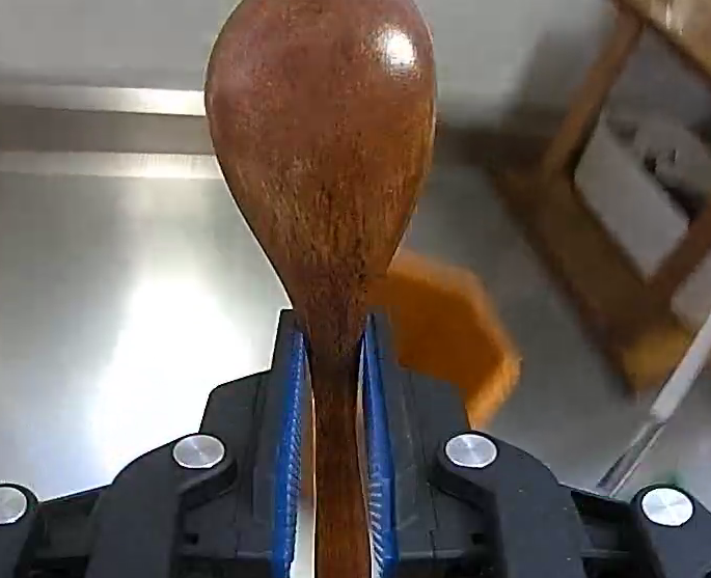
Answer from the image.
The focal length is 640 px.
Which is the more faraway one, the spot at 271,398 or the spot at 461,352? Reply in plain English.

Farther: the spot at 461,352

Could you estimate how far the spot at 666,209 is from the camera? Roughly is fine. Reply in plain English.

Maybe 43 centimetres.

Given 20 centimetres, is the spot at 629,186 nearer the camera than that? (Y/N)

N

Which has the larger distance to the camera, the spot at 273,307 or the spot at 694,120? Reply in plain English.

Probably the spot at 694,120.

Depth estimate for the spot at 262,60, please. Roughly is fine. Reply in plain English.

The depth is 10 centimetres.

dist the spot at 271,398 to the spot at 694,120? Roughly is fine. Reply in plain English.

My estimate is 66 centimetres.

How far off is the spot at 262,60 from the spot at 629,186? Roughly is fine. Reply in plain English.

They're about 43 centimetres apart.

